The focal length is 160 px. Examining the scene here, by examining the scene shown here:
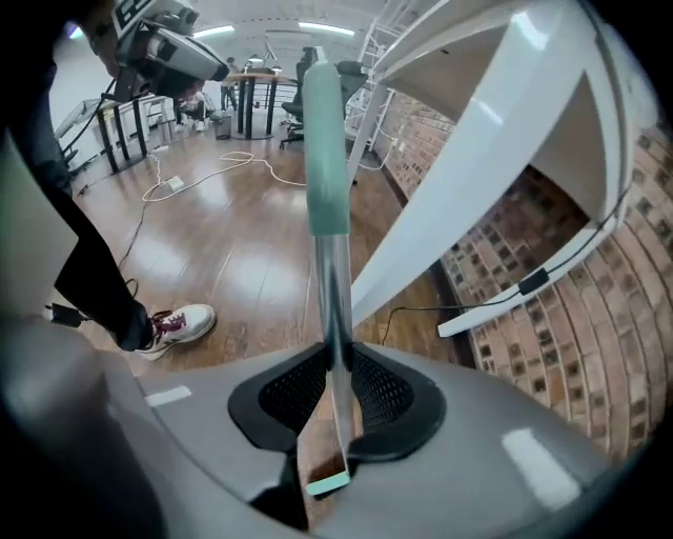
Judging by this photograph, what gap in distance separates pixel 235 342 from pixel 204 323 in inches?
4.29

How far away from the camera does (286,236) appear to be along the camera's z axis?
711 millimetres

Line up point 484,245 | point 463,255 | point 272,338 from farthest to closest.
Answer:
point 463,255, point 484,245, point 272,338

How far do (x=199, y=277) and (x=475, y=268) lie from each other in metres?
1.125

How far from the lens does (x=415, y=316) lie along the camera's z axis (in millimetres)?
633

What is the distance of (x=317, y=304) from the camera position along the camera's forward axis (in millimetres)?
557

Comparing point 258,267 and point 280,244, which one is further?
point 280,244

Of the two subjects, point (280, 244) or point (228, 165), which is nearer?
point (280, 244)

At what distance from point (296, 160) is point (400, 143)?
1086mm

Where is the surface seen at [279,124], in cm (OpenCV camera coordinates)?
(-110.8, -264.1, 229.8)

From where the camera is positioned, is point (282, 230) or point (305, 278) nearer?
point (305, 278)

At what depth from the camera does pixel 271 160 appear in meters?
1.191

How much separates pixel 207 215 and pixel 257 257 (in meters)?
0.406

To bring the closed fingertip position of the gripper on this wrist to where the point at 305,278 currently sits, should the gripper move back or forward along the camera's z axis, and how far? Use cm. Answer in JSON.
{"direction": "forward", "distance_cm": 50.2}

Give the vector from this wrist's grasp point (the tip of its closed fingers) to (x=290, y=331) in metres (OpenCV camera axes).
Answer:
(-0.146, 0.159, 0.372)

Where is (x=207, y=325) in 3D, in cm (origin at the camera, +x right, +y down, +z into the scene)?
(-39.7, 18.5, 38.6)

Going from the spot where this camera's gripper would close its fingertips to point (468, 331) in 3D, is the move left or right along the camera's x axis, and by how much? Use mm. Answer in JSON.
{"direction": "right", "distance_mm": 561}

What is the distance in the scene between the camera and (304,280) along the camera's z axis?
603mm

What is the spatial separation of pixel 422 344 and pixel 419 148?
141.8 cm

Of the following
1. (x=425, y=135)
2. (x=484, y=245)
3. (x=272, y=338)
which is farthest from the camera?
(x=425, y=135)

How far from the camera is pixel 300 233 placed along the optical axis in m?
0.745

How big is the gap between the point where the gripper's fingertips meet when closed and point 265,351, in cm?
43.2

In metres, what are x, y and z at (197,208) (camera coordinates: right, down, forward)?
(-0.756, -0.302, 0.658)

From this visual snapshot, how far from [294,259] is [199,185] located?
884mm

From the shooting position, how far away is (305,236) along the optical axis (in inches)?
29.20

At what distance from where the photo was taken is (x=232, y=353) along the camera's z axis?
38.6 centimetres

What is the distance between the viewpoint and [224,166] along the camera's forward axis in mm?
970
